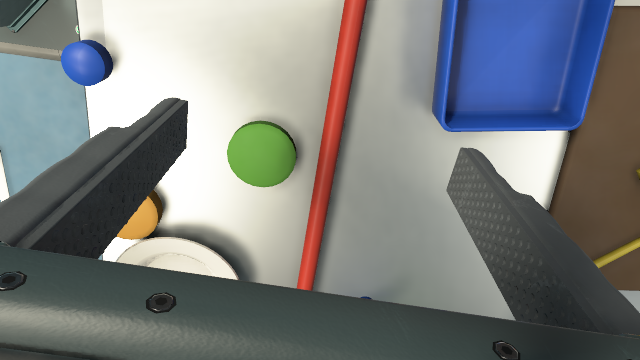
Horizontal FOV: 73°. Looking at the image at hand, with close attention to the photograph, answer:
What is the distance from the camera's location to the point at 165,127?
0.556 ft

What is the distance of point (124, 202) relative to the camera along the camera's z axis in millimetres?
140

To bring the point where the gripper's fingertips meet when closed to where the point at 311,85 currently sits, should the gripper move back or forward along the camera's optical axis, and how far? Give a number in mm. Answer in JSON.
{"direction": "forward", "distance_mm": 88}

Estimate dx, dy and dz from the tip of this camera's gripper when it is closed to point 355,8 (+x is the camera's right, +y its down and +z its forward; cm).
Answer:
(2.0, -8.7, 5.3)

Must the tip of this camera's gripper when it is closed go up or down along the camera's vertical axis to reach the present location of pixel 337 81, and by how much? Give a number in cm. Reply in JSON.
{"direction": "up", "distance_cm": 4.8}

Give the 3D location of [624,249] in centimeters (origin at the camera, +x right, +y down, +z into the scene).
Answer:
(23.5, 5.4, 33.4)

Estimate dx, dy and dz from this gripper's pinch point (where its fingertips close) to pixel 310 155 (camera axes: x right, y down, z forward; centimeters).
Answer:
(-0.8, -0.2, 11.1)

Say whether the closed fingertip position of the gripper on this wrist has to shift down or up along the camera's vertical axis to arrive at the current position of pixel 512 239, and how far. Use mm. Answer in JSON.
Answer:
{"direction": "down", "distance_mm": 36}

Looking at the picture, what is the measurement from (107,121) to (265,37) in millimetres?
130

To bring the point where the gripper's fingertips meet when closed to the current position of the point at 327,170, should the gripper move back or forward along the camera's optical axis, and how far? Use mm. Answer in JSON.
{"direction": "forward", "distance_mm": 101}

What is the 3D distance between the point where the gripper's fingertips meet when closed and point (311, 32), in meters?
0.108

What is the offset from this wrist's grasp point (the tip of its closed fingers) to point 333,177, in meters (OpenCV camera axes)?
(0.009, 0.014, 0.108)

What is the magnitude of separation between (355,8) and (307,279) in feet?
0.684

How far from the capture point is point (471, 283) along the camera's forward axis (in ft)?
1.210

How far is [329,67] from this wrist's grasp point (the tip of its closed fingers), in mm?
102

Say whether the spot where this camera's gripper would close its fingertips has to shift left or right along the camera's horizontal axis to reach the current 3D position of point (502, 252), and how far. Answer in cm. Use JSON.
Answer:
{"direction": "right", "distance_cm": 6.2}

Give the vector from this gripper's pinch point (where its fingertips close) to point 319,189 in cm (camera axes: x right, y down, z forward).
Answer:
(-0.2, 2.3, 10.9)

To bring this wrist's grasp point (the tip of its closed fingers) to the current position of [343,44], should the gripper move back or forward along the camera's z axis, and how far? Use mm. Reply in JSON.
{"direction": "forward", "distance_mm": 63}

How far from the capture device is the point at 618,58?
275 mm
